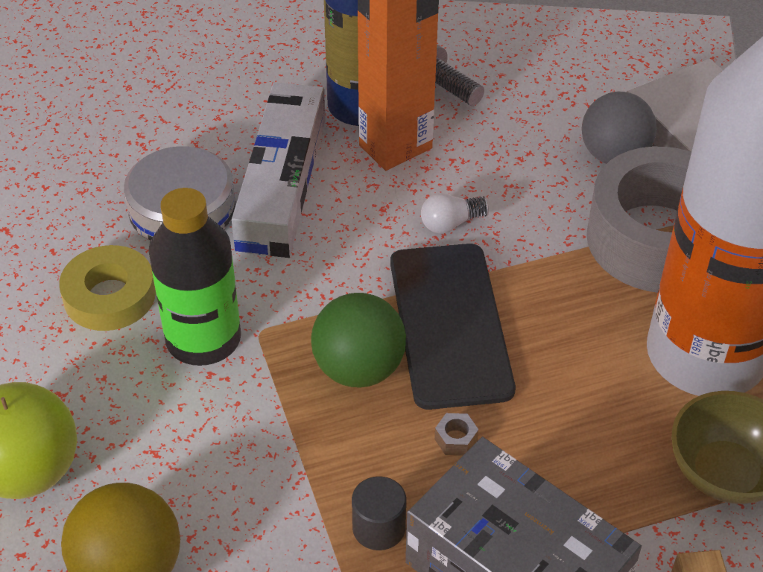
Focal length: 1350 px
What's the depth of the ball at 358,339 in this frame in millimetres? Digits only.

913

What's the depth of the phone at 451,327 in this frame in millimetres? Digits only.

987

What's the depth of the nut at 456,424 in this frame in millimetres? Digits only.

931

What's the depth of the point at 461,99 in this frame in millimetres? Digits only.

1153

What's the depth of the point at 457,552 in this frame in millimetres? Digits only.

806

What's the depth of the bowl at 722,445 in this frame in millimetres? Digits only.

923

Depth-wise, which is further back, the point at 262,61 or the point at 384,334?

point at 262,61

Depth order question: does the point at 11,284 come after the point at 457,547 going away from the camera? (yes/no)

yes

